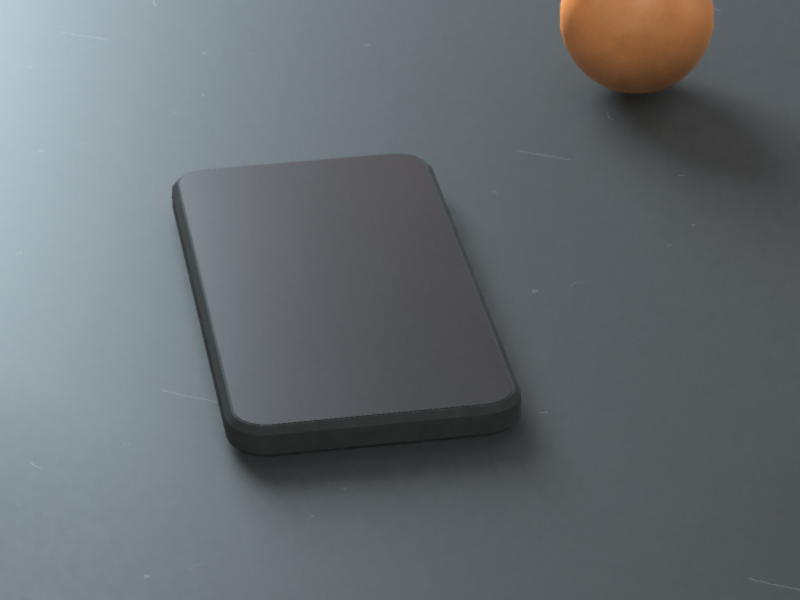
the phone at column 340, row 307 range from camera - 837 mm
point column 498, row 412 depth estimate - 792 mm
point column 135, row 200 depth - 911 mm
